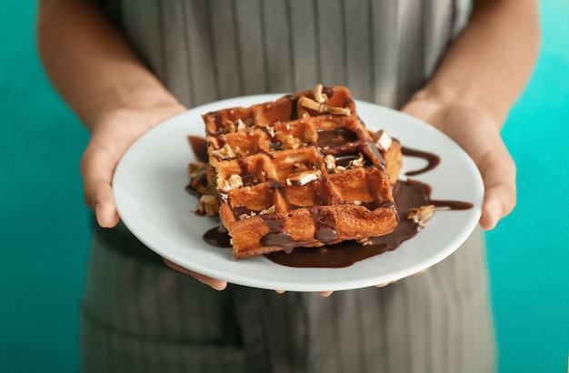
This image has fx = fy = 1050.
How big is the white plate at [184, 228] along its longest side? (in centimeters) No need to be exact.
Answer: Approximately 24 cm
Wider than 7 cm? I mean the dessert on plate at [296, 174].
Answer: Yes
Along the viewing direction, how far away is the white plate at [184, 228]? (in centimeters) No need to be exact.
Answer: Approximately 68 cm
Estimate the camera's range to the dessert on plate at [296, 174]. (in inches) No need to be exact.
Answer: Approximately 27 in
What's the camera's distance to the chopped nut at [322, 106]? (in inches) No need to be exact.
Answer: Approximately 29 in
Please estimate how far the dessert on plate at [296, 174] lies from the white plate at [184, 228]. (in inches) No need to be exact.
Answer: Approximately 3 in
